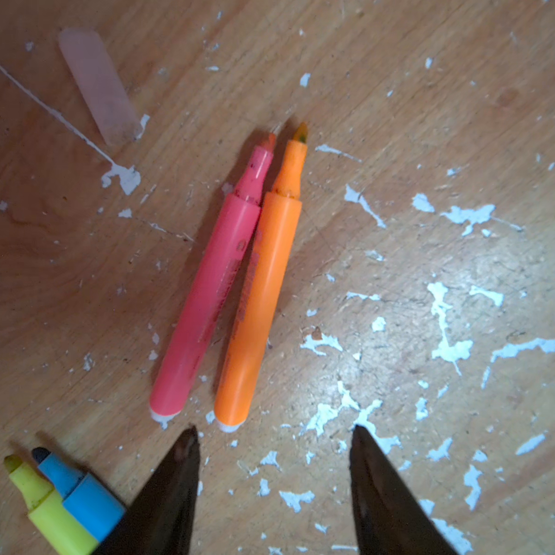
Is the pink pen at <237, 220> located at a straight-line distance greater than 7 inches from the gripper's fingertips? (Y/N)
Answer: N
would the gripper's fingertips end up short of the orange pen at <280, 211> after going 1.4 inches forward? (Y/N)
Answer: Y
